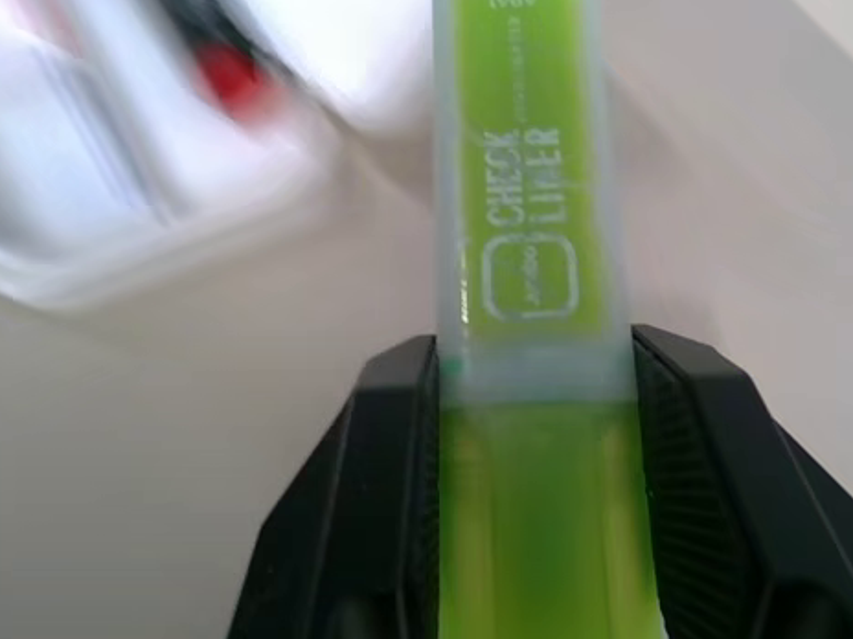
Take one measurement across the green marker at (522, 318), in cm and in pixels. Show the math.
Physical size ≈ 2.3 cm
Endpoints: (441, 319), (626, 317)
Size in the image = √((626 - 441)² + (319 - 317)²) = 185 px
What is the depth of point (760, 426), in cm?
6.8
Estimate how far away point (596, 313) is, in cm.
8.9
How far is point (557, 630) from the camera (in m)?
0.08
